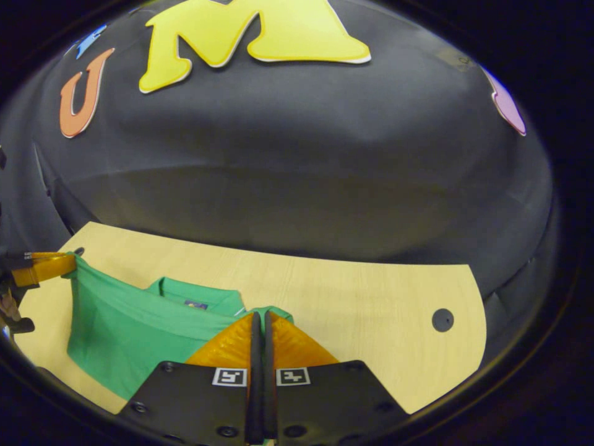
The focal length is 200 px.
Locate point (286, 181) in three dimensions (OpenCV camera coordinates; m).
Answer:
(-0.015, -0.068, 0.287)

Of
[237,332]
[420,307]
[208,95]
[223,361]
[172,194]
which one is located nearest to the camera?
[223,361]

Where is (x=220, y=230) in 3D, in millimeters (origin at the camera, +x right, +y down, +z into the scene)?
(-150, 16, 372)

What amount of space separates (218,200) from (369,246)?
28.8 cm

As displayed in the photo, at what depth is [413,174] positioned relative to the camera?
24.6 cm

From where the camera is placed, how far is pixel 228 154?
0.267m

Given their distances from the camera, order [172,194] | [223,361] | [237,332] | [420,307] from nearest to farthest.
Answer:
[223,361], [237,332], [420,307], [172,194]

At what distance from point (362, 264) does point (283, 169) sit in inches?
9.52

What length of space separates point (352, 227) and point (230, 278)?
0.758 feet

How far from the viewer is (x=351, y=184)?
0.276 metres

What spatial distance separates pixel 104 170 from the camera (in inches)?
11.13

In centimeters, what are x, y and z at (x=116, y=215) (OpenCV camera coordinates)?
(-48.2, -2.7, 37.6)

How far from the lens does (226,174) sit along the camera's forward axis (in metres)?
0.291

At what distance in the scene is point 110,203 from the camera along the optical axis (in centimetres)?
34.8

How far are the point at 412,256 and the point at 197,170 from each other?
43.8cm

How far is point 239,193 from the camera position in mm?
311

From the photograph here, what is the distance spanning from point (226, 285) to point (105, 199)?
43.0 cm

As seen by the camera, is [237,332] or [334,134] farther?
[334,134]

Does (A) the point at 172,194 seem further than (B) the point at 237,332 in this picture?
Yes

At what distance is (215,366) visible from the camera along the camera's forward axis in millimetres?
63

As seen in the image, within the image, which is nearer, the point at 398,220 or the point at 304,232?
the point at 398,220

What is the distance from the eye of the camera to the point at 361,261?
1.248 feet

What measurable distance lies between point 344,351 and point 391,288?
6.01 inches
